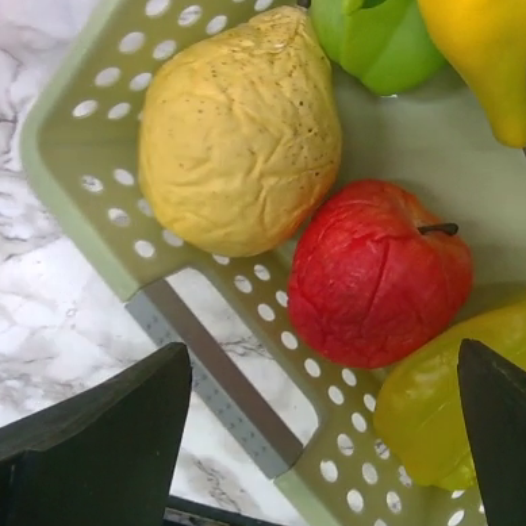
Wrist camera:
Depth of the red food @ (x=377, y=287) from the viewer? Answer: Around 173mm.
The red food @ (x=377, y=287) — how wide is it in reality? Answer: It's about 59mm across.
